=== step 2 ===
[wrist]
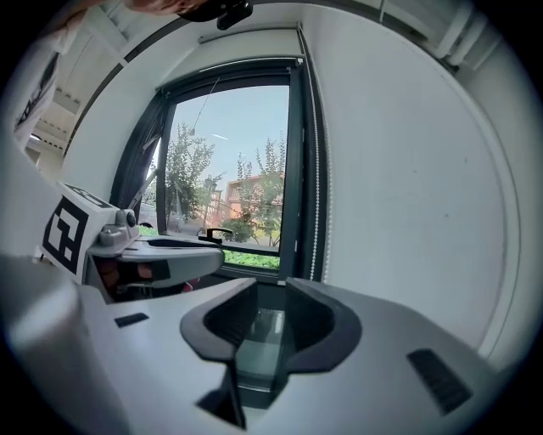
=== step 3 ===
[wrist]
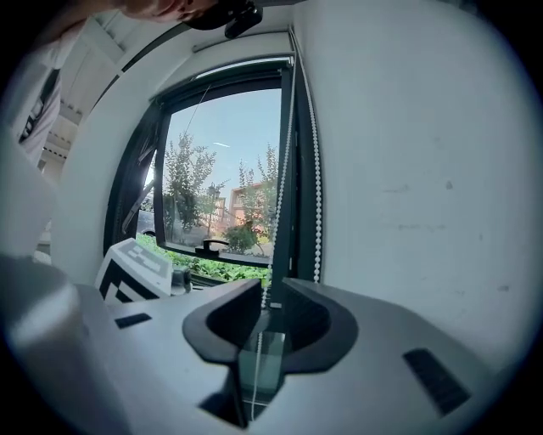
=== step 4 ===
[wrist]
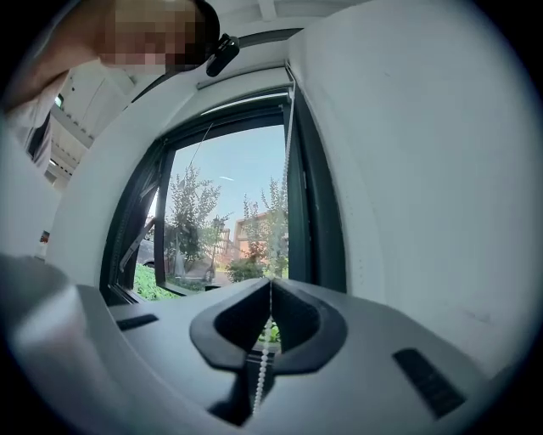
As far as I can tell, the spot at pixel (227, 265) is 44.6 cm from the camera.
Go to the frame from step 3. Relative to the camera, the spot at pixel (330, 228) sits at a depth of 17.5 cm.
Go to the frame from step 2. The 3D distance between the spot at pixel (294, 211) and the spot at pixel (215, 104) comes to 65.9 cm.
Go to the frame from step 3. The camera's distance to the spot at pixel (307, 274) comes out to 19.0 cm.
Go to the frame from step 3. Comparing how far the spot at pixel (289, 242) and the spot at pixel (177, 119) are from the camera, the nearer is the spot at pixel (289, 242).
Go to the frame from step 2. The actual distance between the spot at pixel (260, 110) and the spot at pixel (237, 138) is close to 16.1 cm.
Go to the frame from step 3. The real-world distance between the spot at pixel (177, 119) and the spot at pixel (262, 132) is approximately 52.1 cm.
